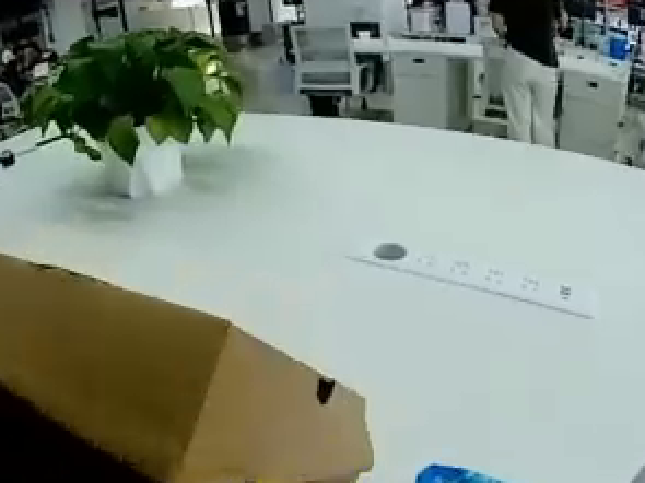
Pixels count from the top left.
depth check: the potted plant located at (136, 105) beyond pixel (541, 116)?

No.

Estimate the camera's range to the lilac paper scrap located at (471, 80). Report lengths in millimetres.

Not in this picture.

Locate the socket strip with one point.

(475, 278)

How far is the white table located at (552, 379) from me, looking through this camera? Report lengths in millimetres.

352 mm.

